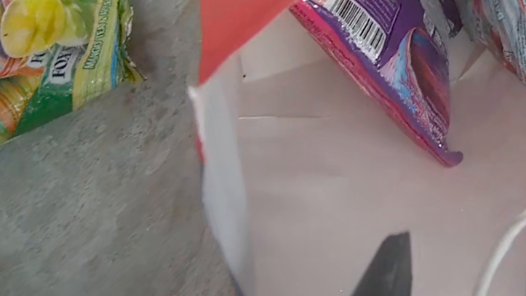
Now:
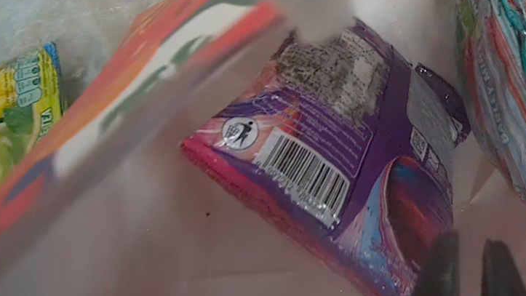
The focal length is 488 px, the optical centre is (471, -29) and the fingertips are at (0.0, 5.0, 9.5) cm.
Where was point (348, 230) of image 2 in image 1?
[385, 66]
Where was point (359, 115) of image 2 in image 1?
out of view
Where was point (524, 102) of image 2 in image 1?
out of view
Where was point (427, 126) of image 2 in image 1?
[432, 13]
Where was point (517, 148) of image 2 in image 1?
[509, 23]
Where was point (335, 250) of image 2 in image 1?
[377, 77]
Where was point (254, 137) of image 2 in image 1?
out of view
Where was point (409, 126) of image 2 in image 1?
[422, 9]
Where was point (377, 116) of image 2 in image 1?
out of view
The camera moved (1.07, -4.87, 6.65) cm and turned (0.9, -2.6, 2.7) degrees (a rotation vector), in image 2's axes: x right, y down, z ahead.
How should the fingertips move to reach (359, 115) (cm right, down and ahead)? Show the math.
Match in image 1: out of view, so can't triangulate
Estimated depth ≈ 21.9 cm
Right of the camera ≈ -5.0 cm
Down from the camera ≈ 6.0 cm
From the fingertips = (right, down, depth) - fingertips = (-5.0, 6.0, 21.9) - (0.0, 5.0, 9.5) = (-5.0, 1.0, 12.4) cm
Is that point where the fingertips would close? no
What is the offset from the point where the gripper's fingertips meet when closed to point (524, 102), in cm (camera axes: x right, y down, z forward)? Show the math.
Match in image 1: out of view, so can't triangulate
Estimated depth ≈ 19.7 cm
Right of the camera ≈ 2.1 cm
Down from the camera ≈ 5.0 cm
From the fingertips = (right, down, depth) - fingertips = (2.1, 5.0, 19.7) - (0.0, 5.0, 9.5) = (2.1, 0.0, 10.2) cm
Is that point where the fingertips would close? no
